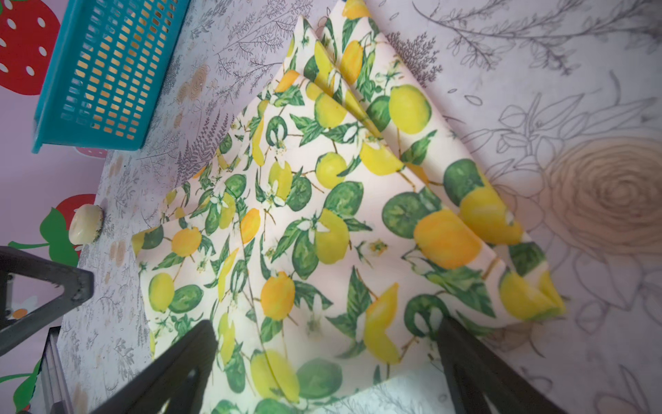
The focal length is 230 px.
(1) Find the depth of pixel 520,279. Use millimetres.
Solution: In camera coordinates, pixel 520,279 has a depth of 77 millimetres.
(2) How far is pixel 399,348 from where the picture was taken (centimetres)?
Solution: Pixel 399,348 lies at roughly 9.5 centimetres from the camera.
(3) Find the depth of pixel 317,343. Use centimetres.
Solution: Looking through the camera, pixel 317,343 is about 10.4 centimetres away.
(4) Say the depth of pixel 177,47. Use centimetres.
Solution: The z-distance from the camera to pixel 177,47 is 36.3 centimetres.
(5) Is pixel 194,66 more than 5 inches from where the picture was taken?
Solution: yes
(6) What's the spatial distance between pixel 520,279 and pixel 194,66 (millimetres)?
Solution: The distance from pixel 520,279 to pixel 194,66 is 389 millimetres.
